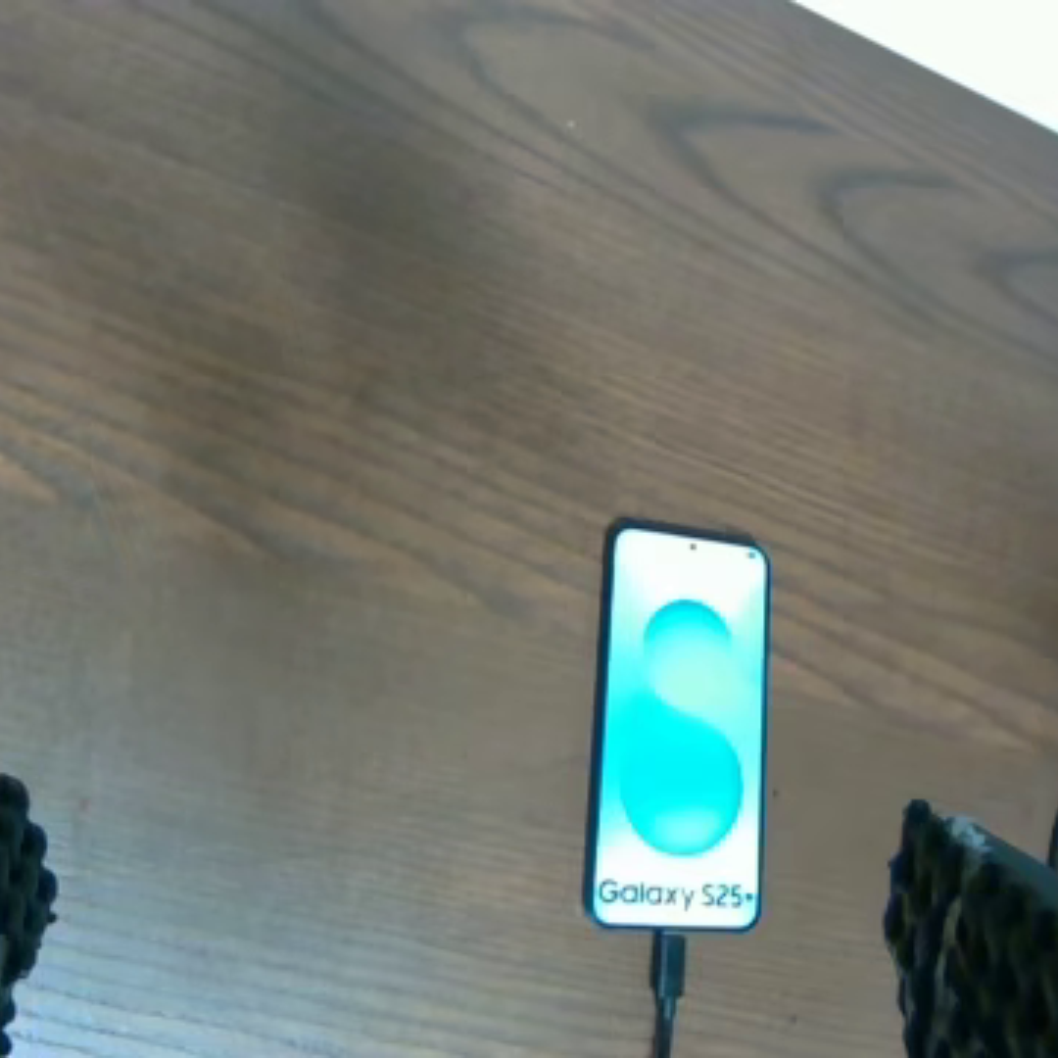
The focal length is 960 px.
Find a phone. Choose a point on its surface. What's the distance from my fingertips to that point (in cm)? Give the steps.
Where the fingertips would meet: pixel (465, 867), depth ~ 9.5 cm
Phone: pixel (680, 724), depth ~ 38.6 cm
Ahead = object depth - fingertip depth = 38.6 - 9.5 = 29.1 cm
Right of the fingertips ~ 8.4 cm
Down from the fingertips ~ 4.5 cm
Straight-line distance = sqrt(ahead**2 + right**2 + down**2) = sqrt(29.1**2 + 8.4**2 + 4.5**2) = 30.6 cm
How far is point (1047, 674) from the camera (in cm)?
46.6
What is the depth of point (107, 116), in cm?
36.2
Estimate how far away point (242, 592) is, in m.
0.35
